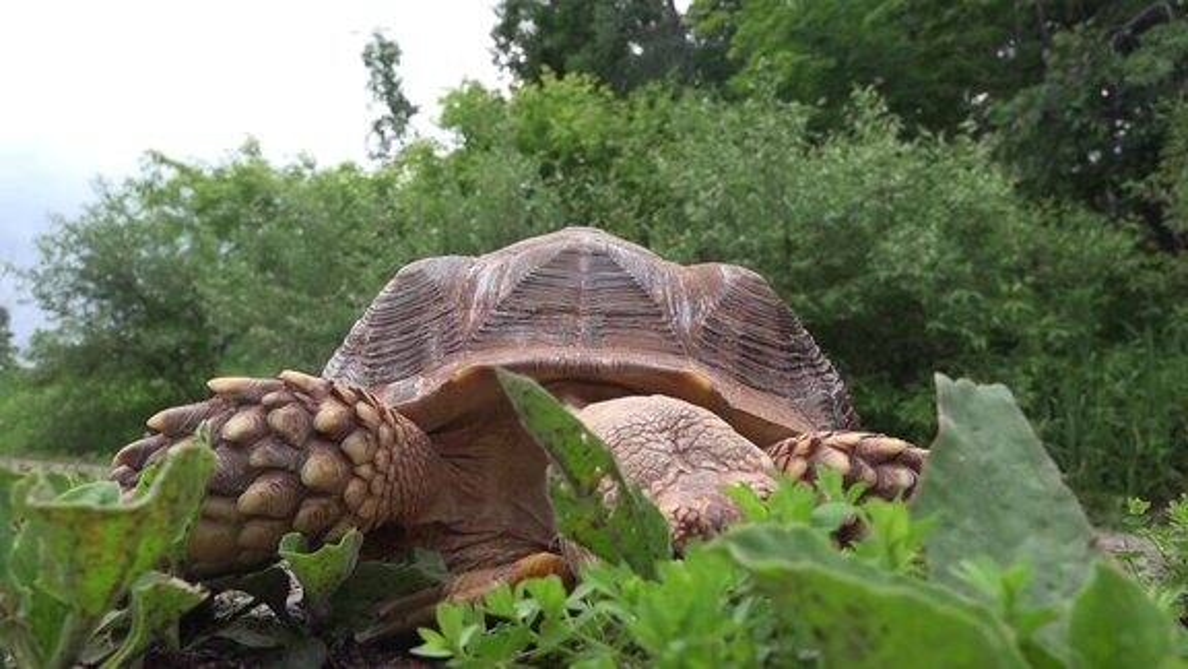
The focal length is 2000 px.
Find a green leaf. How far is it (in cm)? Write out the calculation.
Pixel: (999, 496)
Opposite edges: (937, 374), (1061, 599)
Size in pixels = √((1061 - 937)² + (599 - 374)²) = 257 px
True size ≈ 10.7 cm
Distance from the camera = focal length · true size / size in pixels = 2000 · 10.7 / 257 = 83.3 cm
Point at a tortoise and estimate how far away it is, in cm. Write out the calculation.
Pixel: (465, 438)
Opposite edges: (112, 475), (836, 370)
Size in pixels = √((836 - 112)² + (475 - 370)²) = 732 px
True size ≈ 51.4 cm
Distance from the camera = focal length · true size / size in pixels = 2000 · 51.4 / 732 = 140.4 cm
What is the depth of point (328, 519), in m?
1.273
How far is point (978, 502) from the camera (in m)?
0.832
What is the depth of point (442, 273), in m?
1.548
